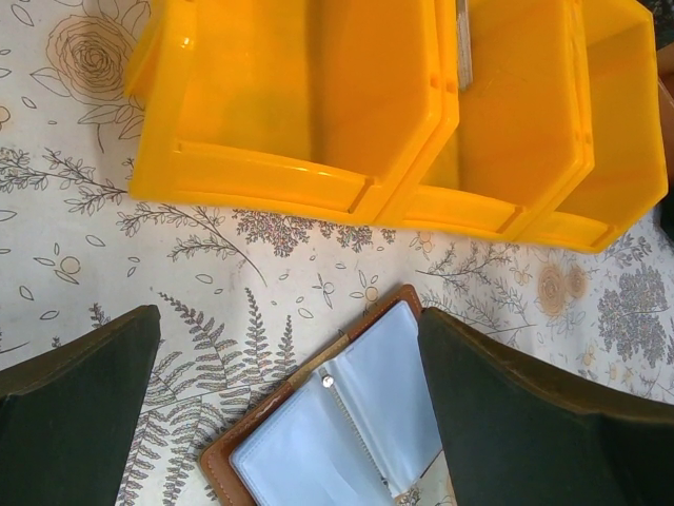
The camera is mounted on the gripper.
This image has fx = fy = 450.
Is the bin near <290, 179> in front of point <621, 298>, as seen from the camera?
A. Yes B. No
A. Yes

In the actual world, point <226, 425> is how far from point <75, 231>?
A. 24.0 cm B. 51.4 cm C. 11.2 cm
C. 11.2 cm

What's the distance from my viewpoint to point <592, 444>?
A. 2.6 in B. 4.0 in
A. 2.6 in

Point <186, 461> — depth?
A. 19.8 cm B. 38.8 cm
A. 19.8 cm

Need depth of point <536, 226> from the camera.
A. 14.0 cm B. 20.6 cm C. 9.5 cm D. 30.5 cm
D. 30.5 cm

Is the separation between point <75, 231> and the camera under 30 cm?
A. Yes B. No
A. Yes

